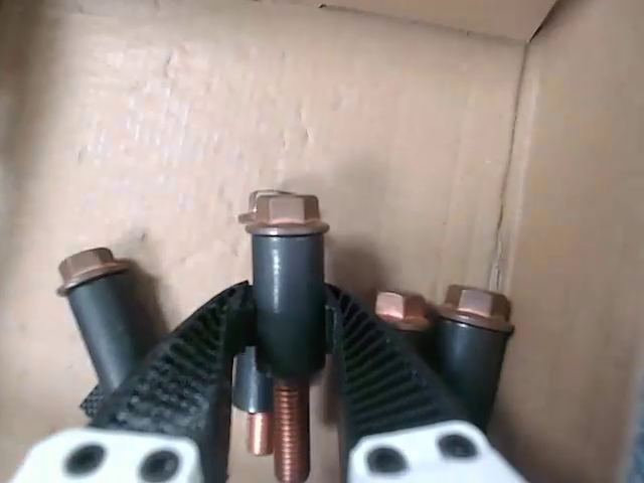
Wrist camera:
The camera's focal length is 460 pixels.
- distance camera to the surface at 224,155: 0.146 m
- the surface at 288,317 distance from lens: 0.118 m
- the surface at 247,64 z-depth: 0.144 m
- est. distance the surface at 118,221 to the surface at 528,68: 0.136 m
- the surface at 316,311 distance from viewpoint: 0.121 m
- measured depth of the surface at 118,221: 0.148 m
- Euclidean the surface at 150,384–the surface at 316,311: 0.045 m
